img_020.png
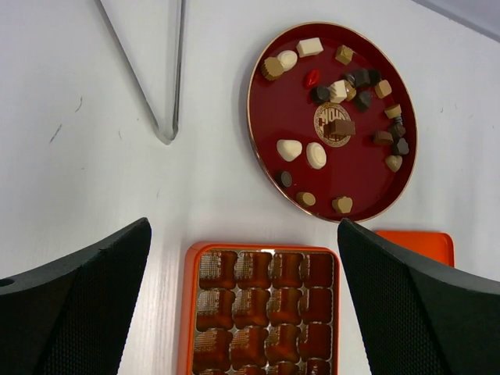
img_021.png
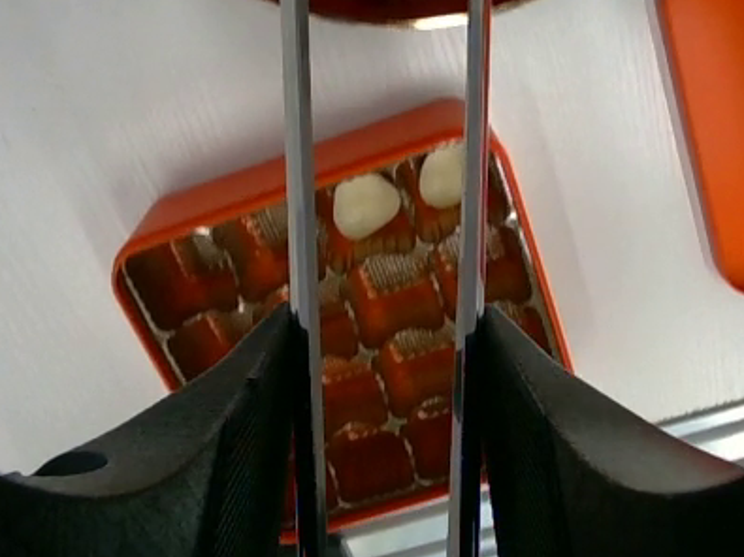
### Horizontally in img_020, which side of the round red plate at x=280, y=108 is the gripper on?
left

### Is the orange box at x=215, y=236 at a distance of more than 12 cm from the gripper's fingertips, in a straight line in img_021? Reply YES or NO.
YES.

